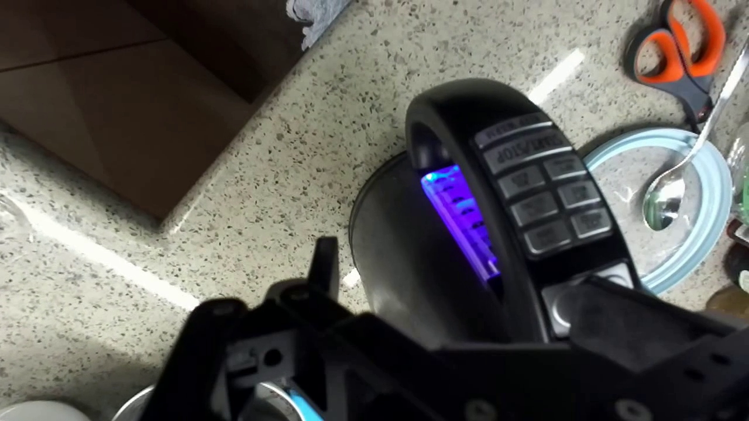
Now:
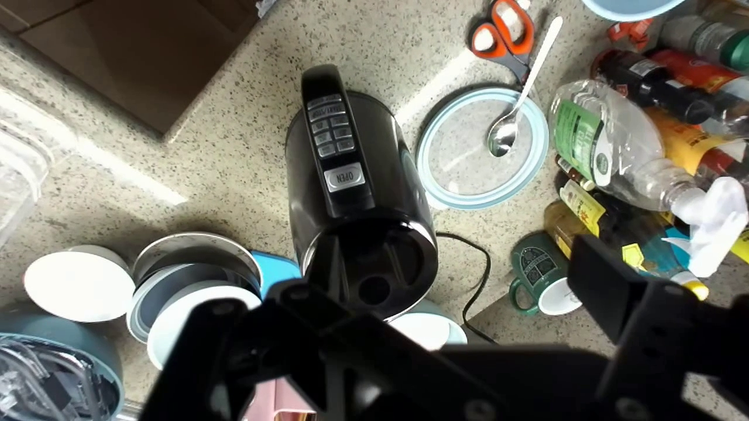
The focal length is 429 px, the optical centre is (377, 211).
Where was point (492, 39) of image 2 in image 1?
[660, 56]
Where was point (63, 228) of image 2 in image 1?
[1, 375]
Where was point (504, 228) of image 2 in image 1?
hidden
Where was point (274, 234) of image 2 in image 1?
hidden
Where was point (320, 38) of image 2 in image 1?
[410, 63]
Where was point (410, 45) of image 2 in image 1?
[540, 70]
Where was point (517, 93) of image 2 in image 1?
[690, 135]
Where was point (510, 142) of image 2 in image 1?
[676, 208]
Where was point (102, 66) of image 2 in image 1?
[81, 129]
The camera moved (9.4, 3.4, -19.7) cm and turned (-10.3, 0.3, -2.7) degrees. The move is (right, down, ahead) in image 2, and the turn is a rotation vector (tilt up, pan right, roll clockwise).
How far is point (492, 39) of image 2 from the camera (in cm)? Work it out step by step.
Same point in image 1: (660, 56)
Lens distortion: small
With the camera's turn undone = (660, 56) rotated by (10.3, -0.3, 2.7) degrees = (690, -22)
Shift in x = 690 - 492 = 198 px
Pixels from centre = 690 - 377 = 313 px
Depth = (focal length * move right - pixels from centre * move ahead) / shift = (429 * 9.4 - 313 * (-19.7)) / 198 = (4032.6 - (-6166.1)) / 198 = 10198.7 / 198 = 51.5 cm
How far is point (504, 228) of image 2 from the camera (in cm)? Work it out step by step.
Same point in image 1: hidden, so can't triangulate
Depth ~ 70.7 cm
